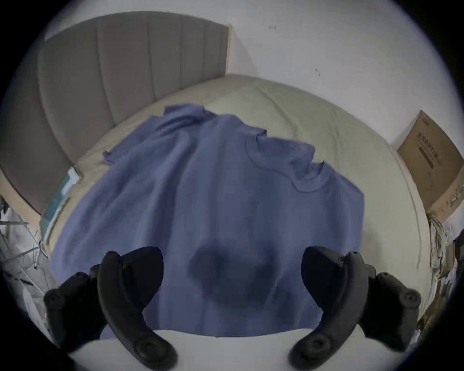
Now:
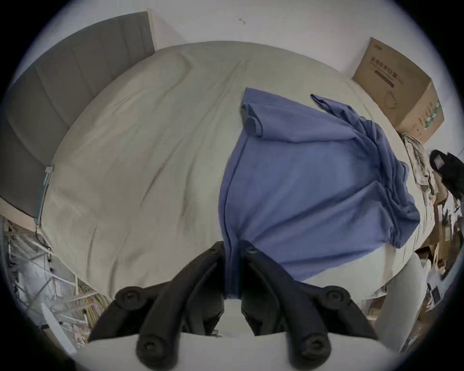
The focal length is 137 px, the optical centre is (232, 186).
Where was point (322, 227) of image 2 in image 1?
out of view
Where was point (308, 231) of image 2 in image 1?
out of view
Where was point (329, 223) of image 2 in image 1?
out of view
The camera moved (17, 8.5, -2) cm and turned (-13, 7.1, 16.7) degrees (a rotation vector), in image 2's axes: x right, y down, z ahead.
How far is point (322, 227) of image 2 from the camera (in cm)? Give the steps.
In image 1: out of view, so can't triangulate
Depth by eye ≈ 13.4 cm
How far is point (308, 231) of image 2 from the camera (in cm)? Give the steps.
In image 1: out of view, so can't triangulate
Depth by eye ≈ 13.2 cm
